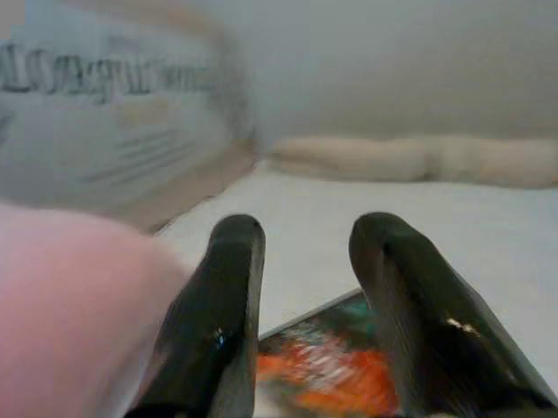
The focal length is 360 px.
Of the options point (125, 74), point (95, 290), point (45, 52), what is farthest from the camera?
point (125, 74)

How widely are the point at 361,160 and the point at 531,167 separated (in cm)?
44.8

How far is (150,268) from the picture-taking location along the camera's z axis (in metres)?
0.33

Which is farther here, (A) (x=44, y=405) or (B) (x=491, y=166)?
(B) (x=491, y=166)

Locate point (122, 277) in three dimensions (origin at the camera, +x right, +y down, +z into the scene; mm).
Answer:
(-130, 57, 299)

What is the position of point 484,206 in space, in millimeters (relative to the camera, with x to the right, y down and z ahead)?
(470, -5, 816)

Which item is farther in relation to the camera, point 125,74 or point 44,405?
point 125,74

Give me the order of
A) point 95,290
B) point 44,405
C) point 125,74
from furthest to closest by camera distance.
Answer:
point 125,74
point 95,290
point 44,405

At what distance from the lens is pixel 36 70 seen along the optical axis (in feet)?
1.62

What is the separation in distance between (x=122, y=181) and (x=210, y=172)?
13.03 inches

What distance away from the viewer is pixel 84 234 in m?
0.32

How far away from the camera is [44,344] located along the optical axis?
0.22 meters

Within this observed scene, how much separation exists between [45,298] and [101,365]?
2.39 inches

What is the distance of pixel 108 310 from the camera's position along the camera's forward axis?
27.1 centimetres

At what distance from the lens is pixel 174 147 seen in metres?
0.83

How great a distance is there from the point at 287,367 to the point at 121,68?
2.002 feet

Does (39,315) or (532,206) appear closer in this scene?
(39,315)

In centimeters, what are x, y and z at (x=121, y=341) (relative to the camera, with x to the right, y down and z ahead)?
(-12.1, 10.2, 27.7)

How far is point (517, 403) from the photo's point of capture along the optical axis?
61 millimetres

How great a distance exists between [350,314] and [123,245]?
9.97 inches

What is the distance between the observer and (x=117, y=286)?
0.952ft

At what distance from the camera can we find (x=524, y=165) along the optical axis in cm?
95.2

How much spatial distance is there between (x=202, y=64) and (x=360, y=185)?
540mm
